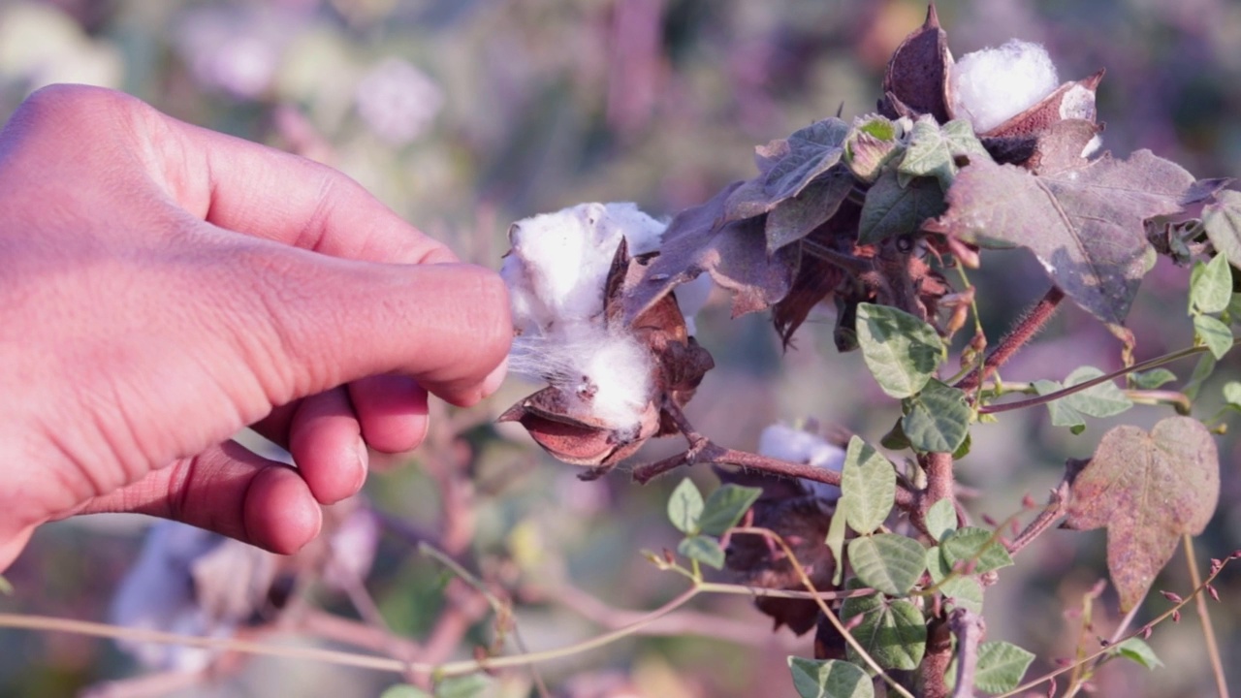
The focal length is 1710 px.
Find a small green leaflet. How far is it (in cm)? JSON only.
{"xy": [1082, 398], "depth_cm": 38.3}
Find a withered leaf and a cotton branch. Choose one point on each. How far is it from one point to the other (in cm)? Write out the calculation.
Withered leaf: pixel (1071, 220), depth ≈ 34.3 cm
Cotton branch: pixel (745, 460), depth ≈ 36.9 cm
Offset in the image plane ≈ 8.1 cm
Depth offset = 36.9 - 34.3 = 2.6 cm
Distance = √(offset in the image plane² + depth offset²) = √(8.1² + 2.6²) = 8.5 cm
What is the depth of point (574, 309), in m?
0.377
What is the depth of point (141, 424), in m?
0.341
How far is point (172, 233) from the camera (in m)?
0.357
